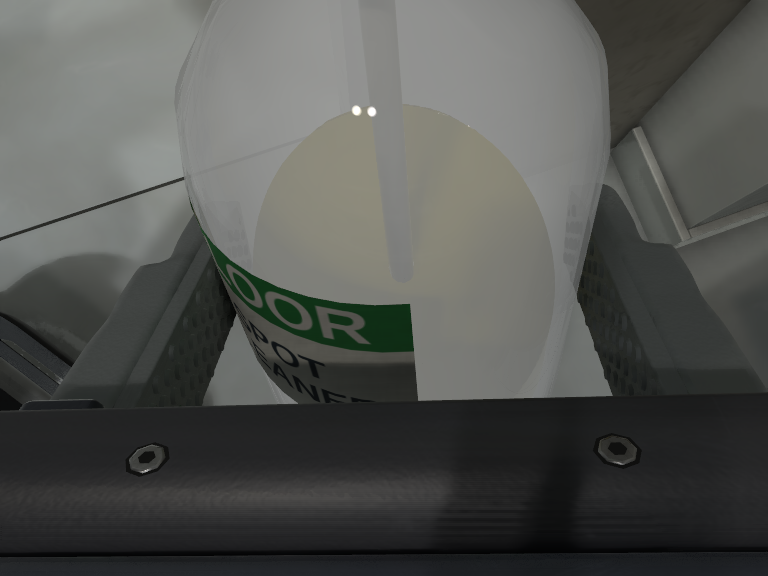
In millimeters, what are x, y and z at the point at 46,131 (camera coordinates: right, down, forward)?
(-448, -208, 888)

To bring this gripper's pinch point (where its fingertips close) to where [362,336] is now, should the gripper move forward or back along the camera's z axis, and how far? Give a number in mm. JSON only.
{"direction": "back", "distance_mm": 51}

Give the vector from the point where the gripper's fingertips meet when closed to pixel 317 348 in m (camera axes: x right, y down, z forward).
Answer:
(-0.017, 0.025, -0.044)

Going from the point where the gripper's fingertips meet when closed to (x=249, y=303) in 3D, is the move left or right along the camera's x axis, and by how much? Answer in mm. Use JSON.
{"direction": "left", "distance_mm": 29}

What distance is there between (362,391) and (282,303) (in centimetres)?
2.6

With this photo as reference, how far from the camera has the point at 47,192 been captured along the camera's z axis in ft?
2.866

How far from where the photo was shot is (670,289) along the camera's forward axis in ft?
0.379

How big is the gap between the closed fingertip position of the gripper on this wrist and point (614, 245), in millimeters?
52

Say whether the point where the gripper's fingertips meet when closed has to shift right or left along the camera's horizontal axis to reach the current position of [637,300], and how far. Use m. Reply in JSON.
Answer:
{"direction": "right", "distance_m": 0.038}

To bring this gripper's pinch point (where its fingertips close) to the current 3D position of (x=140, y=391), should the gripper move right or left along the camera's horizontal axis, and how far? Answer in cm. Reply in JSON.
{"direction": "left", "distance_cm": 4.3}

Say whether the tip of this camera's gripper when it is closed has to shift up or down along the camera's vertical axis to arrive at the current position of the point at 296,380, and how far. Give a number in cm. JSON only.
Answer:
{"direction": "down", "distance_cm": 3.3}

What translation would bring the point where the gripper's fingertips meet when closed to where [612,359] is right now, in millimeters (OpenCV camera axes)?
(37, 27, -42)

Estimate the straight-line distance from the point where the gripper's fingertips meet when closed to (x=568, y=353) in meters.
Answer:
0.725

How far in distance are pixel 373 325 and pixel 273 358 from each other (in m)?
0.034

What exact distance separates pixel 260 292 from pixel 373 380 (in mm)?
27

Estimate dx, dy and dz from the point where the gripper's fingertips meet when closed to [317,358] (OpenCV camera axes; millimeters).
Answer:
(-17, 27, -40)

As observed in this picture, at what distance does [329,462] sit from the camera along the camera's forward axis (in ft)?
0.233

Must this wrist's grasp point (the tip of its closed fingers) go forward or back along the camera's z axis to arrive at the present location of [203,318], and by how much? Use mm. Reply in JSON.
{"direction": "back", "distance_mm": 32}

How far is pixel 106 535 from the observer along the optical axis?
6.5cm

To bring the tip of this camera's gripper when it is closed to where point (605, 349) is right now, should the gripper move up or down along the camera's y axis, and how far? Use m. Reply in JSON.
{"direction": "down", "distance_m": 0.026}
